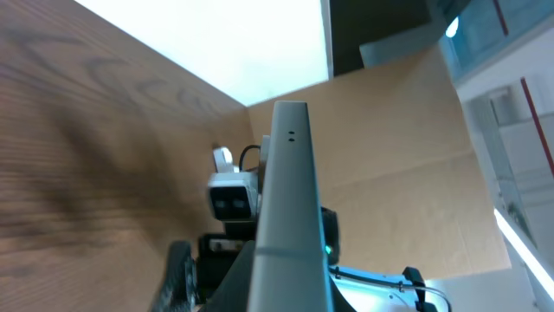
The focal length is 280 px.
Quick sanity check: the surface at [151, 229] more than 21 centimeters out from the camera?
yes
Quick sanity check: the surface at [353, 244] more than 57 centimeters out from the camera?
yes
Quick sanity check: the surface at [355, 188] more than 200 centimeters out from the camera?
no
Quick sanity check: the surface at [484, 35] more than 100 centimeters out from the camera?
yes
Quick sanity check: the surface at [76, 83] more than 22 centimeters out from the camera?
yes
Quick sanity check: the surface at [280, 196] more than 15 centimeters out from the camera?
no
